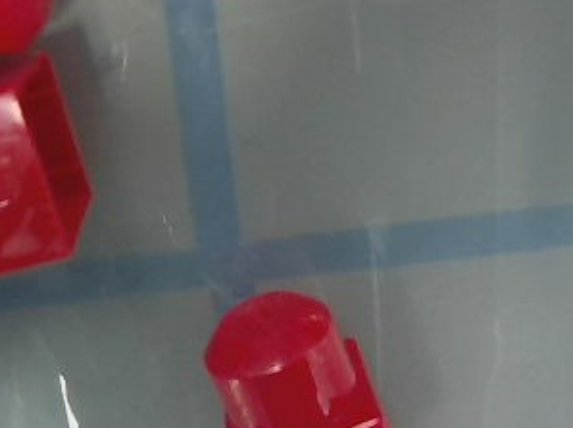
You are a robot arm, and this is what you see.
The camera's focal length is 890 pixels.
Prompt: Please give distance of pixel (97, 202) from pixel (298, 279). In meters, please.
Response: Around 0.048 m.

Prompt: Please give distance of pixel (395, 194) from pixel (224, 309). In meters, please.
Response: Around 0.045 m.

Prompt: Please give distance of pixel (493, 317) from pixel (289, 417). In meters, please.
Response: Around 0.062 m.

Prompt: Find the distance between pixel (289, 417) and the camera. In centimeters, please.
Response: Approximately 17.0 cm.

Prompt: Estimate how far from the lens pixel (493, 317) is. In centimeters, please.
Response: Looks like 20.9 cm.

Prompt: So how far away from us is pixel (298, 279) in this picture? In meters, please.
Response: That's 0.199 m.

